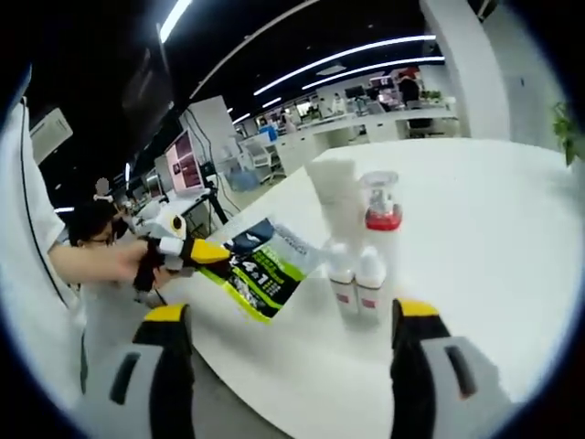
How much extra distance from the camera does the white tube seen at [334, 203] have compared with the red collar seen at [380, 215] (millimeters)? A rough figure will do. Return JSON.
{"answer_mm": 33}
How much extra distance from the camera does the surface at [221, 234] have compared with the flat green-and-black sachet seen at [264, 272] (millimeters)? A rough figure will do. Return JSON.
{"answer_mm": 384}
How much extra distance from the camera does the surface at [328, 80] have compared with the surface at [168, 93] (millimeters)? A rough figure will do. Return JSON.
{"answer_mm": 3792}
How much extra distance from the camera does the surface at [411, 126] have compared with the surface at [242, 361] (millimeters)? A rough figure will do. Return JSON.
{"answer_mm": 2154}
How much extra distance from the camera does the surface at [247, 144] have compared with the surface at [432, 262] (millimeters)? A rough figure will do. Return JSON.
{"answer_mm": 3298}
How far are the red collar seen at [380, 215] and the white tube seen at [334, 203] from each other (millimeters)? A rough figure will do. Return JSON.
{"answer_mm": 54}
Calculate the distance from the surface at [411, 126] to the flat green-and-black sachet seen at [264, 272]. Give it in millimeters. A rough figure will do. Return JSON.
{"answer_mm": 3285}
